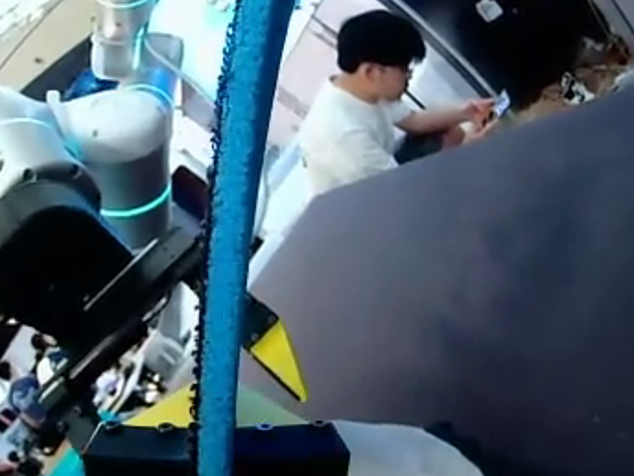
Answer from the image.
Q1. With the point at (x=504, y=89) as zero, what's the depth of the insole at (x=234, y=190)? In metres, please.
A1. -1.669

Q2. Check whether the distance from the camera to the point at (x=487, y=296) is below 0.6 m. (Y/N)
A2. Y

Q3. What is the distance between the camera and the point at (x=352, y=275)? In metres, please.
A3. 0.518

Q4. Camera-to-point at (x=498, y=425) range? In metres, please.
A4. 0.194

